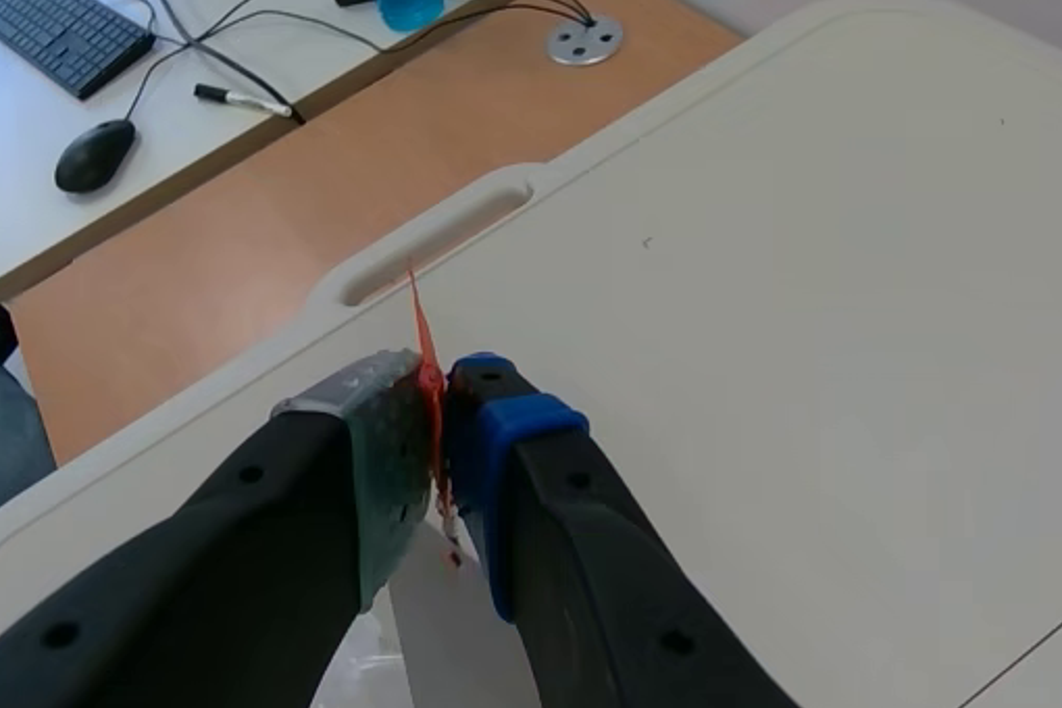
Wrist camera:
how long the mouse in real life
10.1 cm
Please tell me the depth of the metal plate as seen from the camera.
78.8 cm
